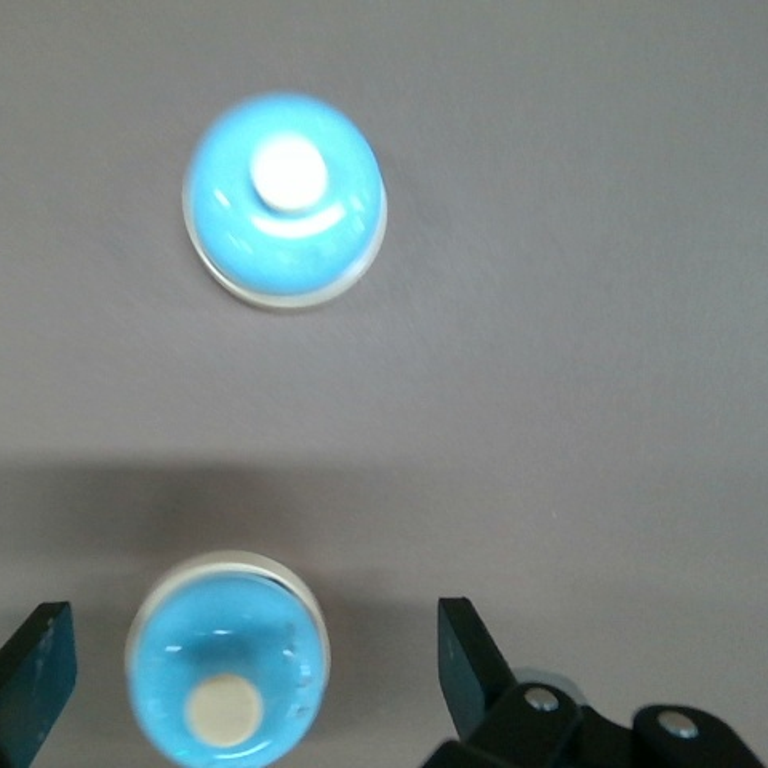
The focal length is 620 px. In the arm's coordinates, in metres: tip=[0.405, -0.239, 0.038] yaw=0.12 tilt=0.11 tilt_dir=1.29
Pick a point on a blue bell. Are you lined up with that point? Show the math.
Blue bell: pixel (231, 674)
Going straight down, the gripper lands at: (256, 583)
Gap right in the image ≈ -0.006 m
Gap up in the image ≈ -0.019 m
Image right, in the arm's axes = (cos(yaw), sin(yaw)) = (cos(0.12), sin(0.12)) = (0.993, 0.120)
Image up, in the arm's axes = (-sin(yaw), cos(yaw)) = (-0.120, 0.993)
Move = gap right × image right + gap up × image up = -0.006 × (0.993, 0.120) + (-0.019) × (-0.120, 0.993) = (-0.004, -0.020) m
Target = tip + move = (0.405, -0.239) + (-0.004, -0.020) = (0.401, -0.259) m
Distance to move = √((-0.004)² + (-0.020)²) = 0.02040 m
Lined up (within 0.02 m)? 0.02040 ≥ 0.02, so no
